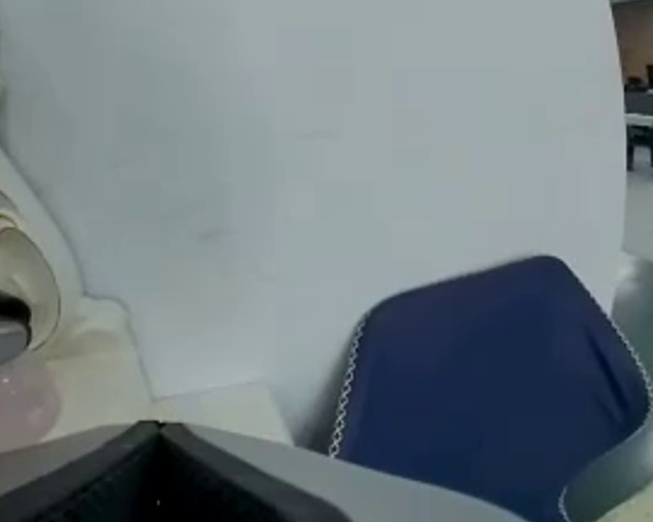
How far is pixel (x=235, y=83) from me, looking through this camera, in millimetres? 275mm
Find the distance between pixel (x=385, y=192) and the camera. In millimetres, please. 370mm
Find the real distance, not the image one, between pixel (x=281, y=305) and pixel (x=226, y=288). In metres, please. 0.061m
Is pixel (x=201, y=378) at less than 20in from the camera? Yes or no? yes
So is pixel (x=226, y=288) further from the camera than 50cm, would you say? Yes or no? no
